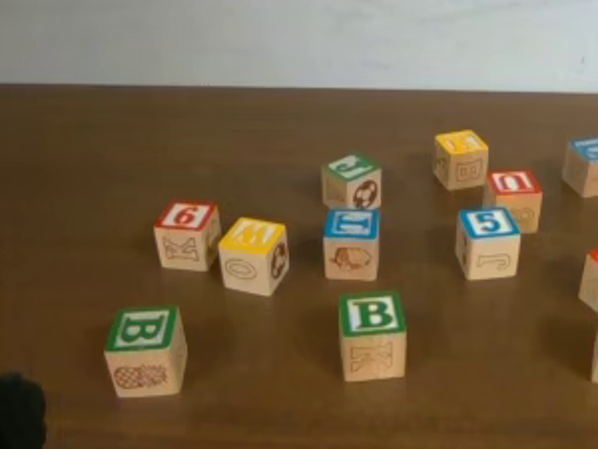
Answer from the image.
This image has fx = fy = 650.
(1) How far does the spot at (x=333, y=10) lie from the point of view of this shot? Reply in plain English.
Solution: Along the camera's viewing axis, the spot at (x=333, y=10) is 22.8 inches out.
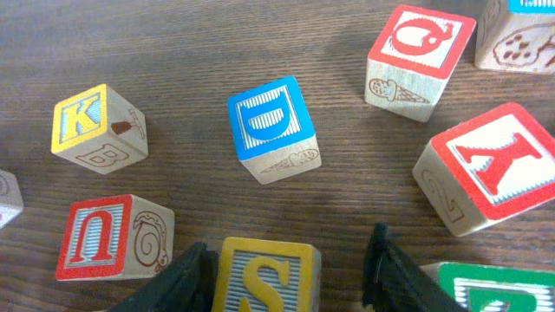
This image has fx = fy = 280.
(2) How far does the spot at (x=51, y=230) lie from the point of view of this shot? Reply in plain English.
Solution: Along the camera's viewing axis, the spot at (x=51, y=230) is 5.9 inches out.
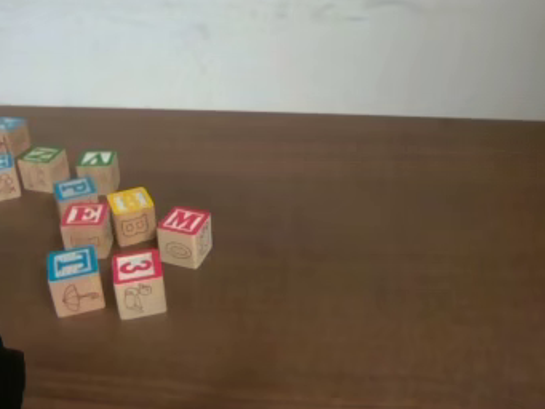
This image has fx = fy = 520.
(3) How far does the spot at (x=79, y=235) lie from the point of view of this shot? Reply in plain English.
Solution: Along the camera's viewing axis, the spot at (x=79, y=235) is 14.6 inches out.
